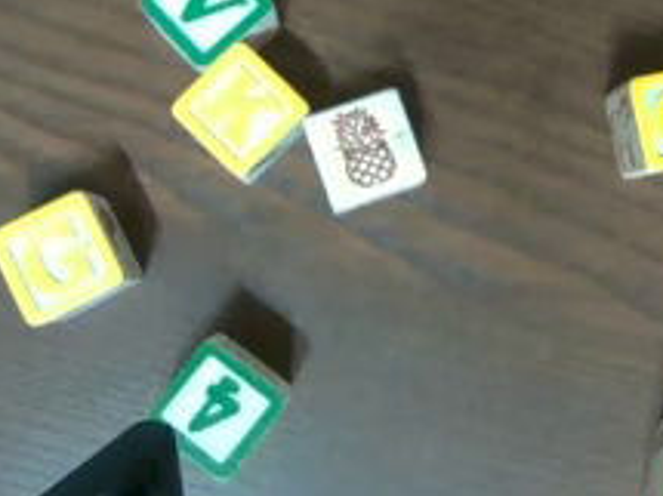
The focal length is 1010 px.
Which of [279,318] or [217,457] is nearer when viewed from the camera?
[217,457]

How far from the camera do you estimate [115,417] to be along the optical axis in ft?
1.085

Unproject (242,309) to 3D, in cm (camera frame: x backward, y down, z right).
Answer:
(-33.1, 1.9, -2.8)

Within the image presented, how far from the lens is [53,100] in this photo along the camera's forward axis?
33.2 centimetres

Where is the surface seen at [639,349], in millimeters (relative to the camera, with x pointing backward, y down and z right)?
(-330, 34, 103)

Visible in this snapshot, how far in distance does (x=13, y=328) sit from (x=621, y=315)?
19.5cm

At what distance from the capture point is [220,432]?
0.301 meters

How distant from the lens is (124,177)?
33.2cm

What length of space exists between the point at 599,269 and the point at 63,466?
0.181 meters

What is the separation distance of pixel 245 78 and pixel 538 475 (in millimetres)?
158

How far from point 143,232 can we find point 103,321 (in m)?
0.030

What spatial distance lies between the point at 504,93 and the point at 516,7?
3.0 cm

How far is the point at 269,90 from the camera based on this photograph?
11.90 inches

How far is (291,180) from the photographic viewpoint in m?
0.331

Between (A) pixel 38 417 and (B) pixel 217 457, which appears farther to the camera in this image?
(A) pixel 38 417

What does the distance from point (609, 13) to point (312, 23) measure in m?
0.102

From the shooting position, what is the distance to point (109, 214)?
12.60 inches

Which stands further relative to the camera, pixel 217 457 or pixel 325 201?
pixel 325 201

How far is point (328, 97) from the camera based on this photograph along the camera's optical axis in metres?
0.332

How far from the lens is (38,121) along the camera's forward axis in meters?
0.332

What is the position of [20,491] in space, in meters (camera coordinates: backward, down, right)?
(-0.331, 0.074, -0.094)
